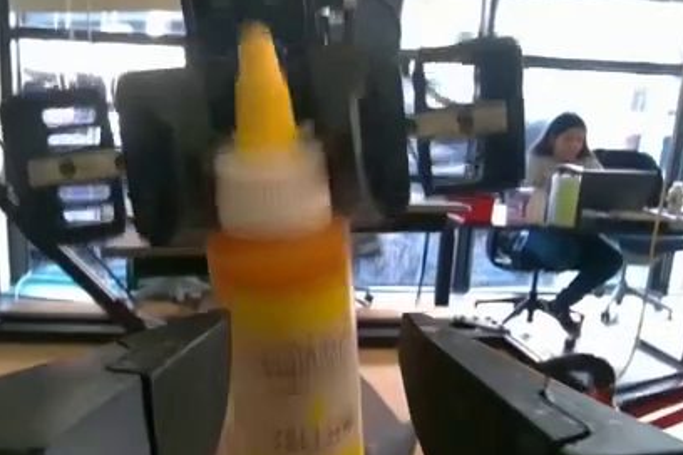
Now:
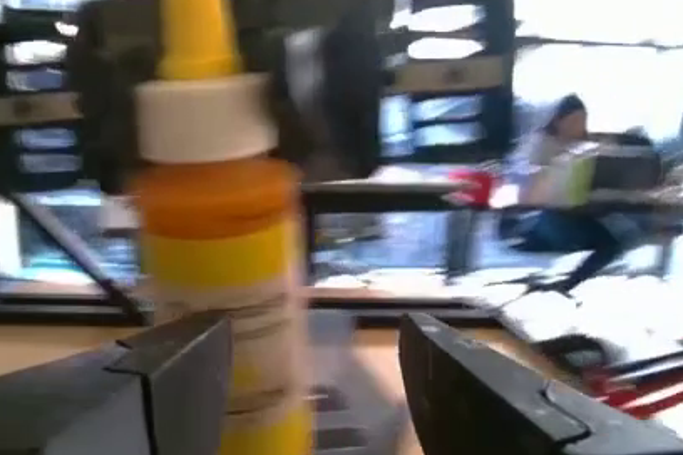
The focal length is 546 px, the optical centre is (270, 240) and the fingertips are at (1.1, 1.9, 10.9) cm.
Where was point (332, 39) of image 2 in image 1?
[362, 105]
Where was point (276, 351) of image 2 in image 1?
[336, 392]
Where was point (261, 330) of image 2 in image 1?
[323, 371]
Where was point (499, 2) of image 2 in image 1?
[510, 58]
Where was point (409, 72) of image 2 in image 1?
[422, 124]
